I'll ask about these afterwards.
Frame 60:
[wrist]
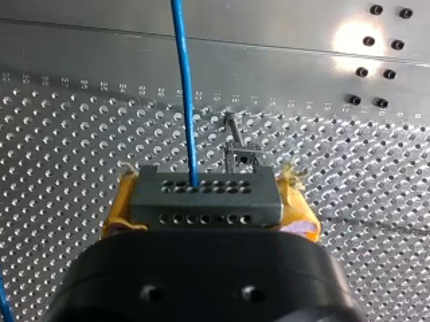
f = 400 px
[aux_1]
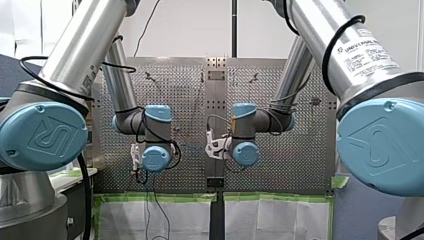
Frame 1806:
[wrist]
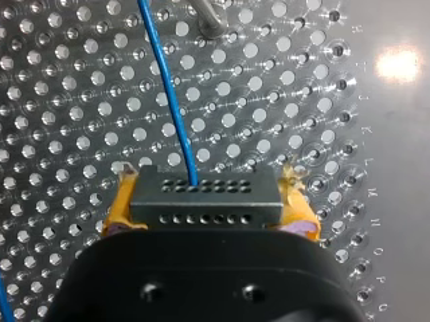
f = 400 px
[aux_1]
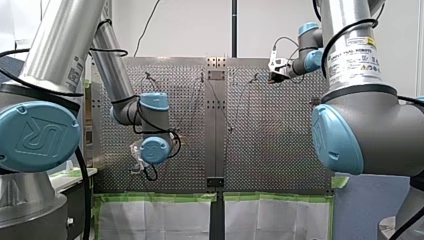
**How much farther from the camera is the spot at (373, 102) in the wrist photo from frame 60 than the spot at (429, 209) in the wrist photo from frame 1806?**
21.5 centimetres

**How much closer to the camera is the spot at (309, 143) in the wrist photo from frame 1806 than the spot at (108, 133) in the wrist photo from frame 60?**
20.5 centimetres

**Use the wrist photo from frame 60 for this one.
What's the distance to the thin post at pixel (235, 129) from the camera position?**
43.3 centimetres

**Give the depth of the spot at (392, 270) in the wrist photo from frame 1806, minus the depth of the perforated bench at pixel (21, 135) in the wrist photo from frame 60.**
-18.9 centimetres

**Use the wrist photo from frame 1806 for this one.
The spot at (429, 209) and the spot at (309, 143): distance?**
8.6 centimetres

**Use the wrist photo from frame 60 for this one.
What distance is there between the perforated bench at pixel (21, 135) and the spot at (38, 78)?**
6.8 centimetres

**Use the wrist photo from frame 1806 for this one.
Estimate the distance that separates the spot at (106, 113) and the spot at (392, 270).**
21.7 centimetres

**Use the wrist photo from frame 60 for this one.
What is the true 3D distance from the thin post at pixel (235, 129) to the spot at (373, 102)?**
17.0 centimetres

